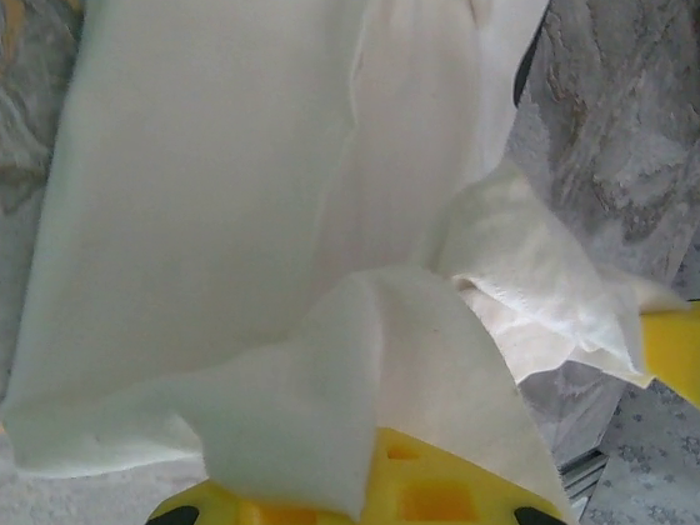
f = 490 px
Input: Please tell me the depth of the white shirt at (204, 196) as seen from the camera. Answer in mm. Leave out the unit.
Output: 183
Input: Is the surface at (163, 374) further back in the scene than the surface at (595, 8)? Return a boolean.
Output: False
Input: From the camera, how far is the surface at (695, 9)? Answer in mm. Leave out the unit.
Output: 396
Input: camera distance: the surface at (225, 218) less than the surface at (526, 36)? Return a boolean.
Output: True
Input: From where the camera stands, is the surface at (325, 436) or the surface at (393, 33) closer?
Output: surface at (325, 436)
Input: The surface at (526, 36) to the white shirt at (204, 196), how far? Answer in mm. Leave out the unit.
Output: 198
Input: In the actual world, the surface at (595, 8) is how far from the surface at (695, 9)? Answer in mm. Leave out the unit.
Output: 160
